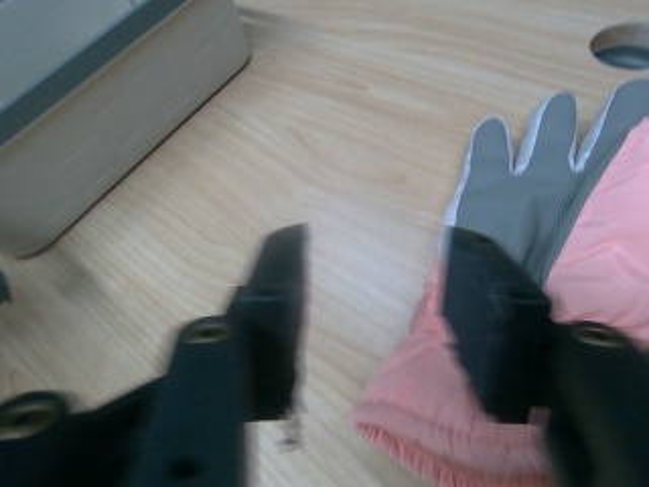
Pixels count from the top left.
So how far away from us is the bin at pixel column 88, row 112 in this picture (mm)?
Along the camera's viewing axis, the bin at pixel column 88, row 112 is 278 mm out.
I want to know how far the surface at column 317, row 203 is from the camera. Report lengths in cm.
Looking through the camera, the surface at column 317, row 203 is about 26.7 cm away.
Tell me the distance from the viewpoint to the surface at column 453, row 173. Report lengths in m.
Seen from the camera, the surface at column 453, row 173 lies at a depth of 0.255 m.
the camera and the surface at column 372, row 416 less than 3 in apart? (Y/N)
N.
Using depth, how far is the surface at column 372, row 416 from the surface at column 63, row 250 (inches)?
The estimated distance from the surface at column 63, row 250 to the surface at column 372, row 416 is 9.5 in.
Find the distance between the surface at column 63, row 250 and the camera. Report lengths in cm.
The distance from the camera to the surface at column 63, row 250 is 29.6 cm.
